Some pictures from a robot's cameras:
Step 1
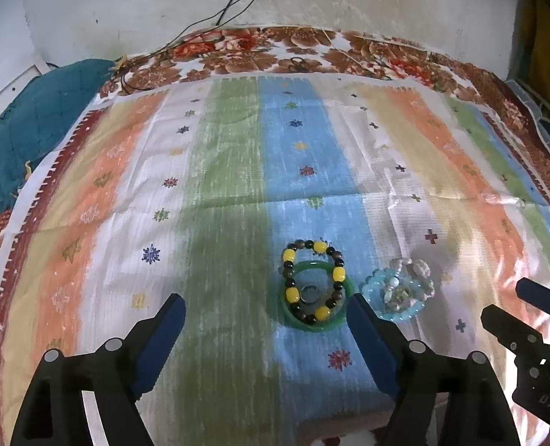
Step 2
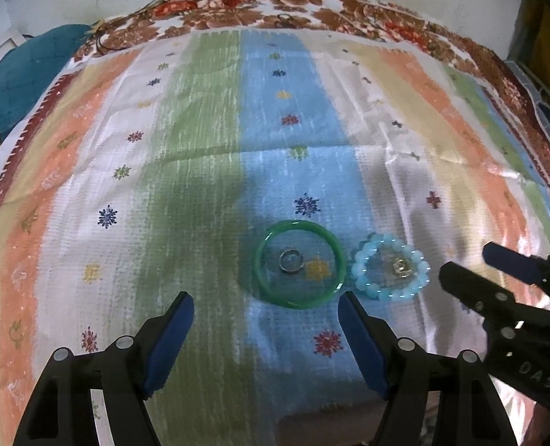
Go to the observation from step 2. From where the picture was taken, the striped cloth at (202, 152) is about 23.1 centimeters away.
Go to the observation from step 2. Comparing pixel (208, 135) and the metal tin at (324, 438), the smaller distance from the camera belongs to the metal tin at (324, 438).
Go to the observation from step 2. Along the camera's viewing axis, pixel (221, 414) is 12.3 centimeters out.
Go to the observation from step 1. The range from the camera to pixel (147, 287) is 21.6 centimeters.
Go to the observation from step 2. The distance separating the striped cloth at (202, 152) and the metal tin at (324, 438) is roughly 27.5 centimeters.
